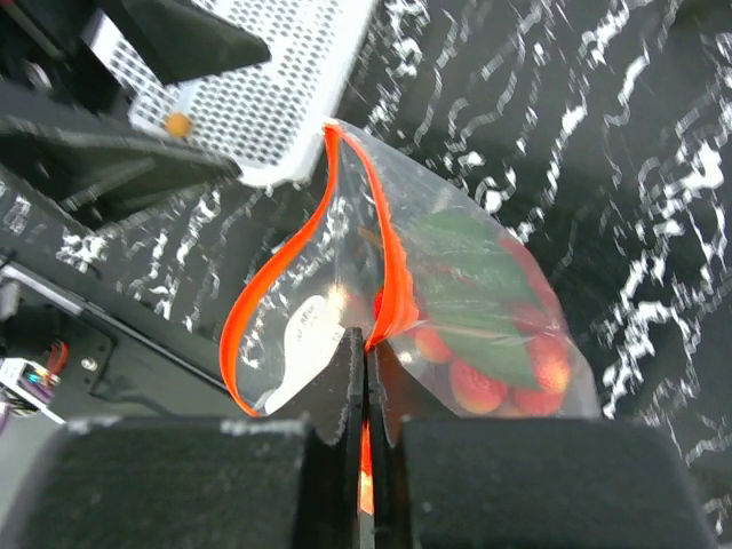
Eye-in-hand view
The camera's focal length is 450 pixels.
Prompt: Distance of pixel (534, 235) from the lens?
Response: 426mm

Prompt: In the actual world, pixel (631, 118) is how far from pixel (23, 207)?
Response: 726mm

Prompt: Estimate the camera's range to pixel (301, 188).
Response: 491mm

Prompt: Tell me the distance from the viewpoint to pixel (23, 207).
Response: 583mm

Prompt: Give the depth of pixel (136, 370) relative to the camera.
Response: 504mm

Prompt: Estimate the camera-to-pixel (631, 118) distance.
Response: 420mm

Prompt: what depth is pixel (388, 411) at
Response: 81mm

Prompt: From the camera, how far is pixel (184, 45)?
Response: 253mm

